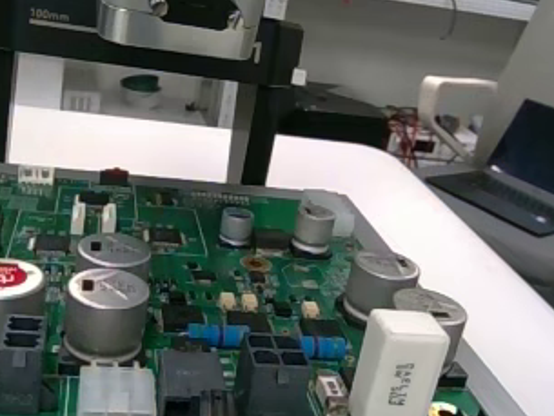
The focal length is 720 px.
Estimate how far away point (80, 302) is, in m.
0.154
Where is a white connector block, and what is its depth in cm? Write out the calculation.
Position in the image: (398, 373)
Opposite edges: (359, 366), (436, 385)
Span in pixels = sqrt((436 - 359)^2 + (385 - 366)^2) = 79 px
Actual span ≈ 1.6 cm
Distance = focal length * actual span / span in pixels = 720 * 1.6 / 79 = 14.6 cm
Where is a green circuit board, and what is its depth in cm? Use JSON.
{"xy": [198, 269], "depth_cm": 21.3}
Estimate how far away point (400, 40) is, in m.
3.024
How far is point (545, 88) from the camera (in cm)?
174.9
